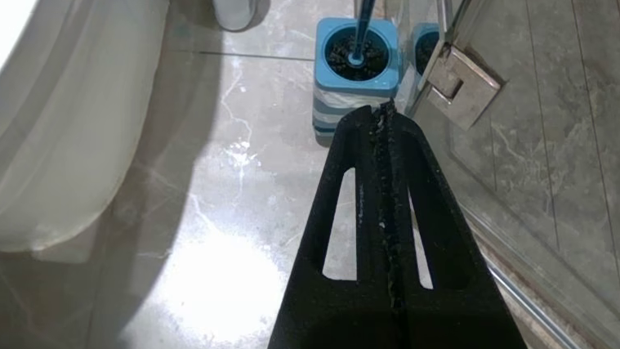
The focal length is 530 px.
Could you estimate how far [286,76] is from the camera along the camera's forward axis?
0.804m

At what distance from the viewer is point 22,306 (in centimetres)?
69.5

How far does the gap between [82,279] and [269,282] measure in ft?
0.803

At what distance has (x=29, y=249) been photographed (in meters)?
0.716

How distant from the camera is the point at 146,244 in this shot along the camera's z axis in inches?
28.28

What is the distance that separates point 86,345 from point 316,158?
0.386 metres

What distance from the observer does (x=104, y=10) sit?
586 mm

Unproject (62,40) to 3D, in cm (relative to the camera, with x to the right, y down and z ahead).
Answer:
(-20.0, -10.9, 42.7)

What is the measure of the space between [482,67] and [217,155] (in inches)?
16.73

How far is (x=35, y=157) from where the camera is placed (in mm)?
499

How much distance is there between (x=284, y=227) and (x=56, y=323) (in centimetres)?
31.6

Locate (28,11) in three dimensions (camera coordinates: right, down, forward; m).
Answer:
(-0.195, -0.114, 0.365)

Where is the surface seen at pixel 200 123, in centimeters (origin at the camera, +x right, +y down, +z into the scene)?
(-15.8, -7.7, 77.5)

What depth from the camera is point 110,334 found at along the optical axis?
0.683 meters

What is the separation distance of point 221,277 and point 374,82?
1.063ft

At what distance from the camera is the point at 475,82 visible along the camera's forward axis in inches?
18.24

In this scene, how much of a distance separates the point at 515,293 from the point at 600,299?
12.0 cm

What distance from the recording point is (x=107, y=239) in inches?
28.38
